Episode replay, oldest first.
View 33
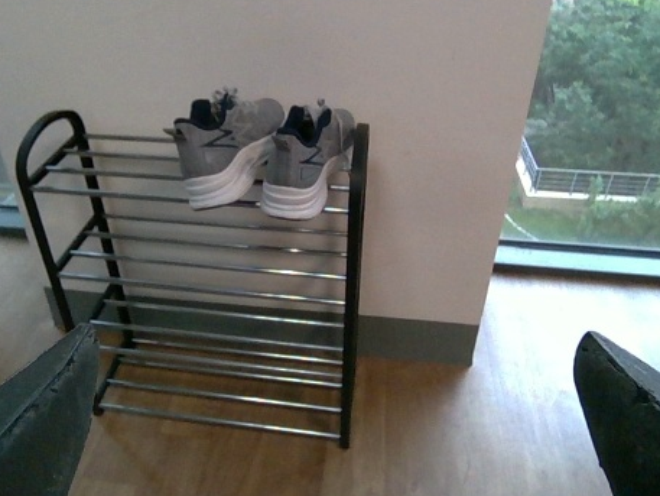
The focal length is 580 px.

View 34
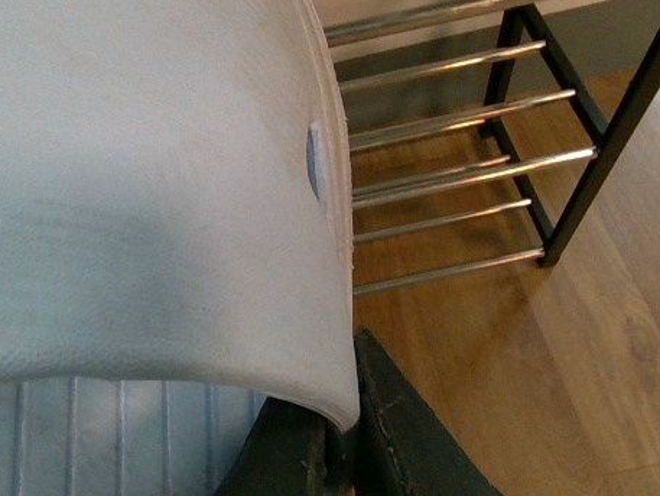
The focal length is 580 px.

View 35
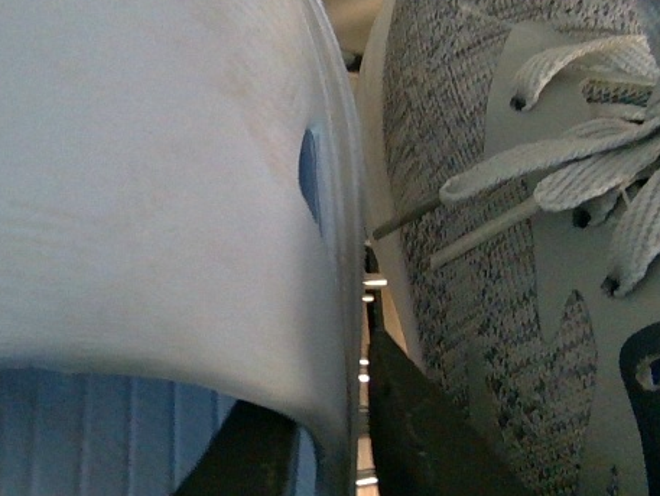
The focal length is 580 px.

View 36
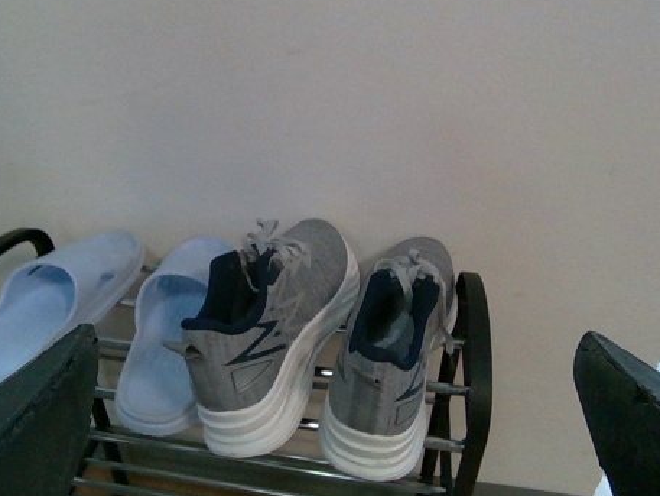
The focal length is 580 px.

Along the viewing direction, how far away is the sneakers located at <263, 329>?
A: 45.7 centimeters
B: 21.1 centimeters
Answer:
A
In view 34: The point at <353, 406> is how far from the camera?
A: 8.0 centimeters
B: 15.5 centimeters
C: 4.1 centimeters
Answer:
A
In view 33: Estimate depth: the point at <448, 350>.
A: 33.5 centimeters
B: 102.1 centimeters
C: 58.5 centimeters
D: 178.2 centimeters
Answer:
B
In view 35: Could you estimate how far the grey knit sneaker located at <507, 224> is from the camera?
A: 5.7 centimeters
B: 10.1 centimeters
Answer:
B
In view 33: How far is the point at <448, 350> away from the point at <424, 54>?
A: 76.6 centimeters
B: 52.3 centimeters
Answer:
B
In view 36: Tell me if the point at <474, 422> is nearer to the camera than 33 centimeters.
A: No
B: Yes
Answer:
A
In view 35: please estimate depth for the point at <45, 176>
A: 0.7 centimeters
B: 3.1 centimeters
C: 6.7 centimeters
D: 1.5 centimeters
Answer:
C
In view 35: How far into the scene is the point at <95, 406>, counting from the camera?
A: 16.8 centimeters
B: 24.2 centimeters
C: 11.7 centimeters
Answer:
C
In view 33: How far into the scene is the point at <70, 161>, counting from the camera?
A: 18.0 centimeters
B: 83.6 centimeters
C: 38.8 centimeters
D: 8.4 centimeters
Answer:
B
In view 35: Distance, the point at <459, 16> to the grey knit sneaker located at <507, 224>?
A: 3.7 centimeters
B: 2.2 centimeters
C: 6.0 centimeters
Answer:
C
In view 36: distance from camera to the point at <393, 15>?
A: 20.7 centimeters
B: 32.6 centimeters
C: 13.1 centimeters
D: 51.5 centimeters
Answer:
D
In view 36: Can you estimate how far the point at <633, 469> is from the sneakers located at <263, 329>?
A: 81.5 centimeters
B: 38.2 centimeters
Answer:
B
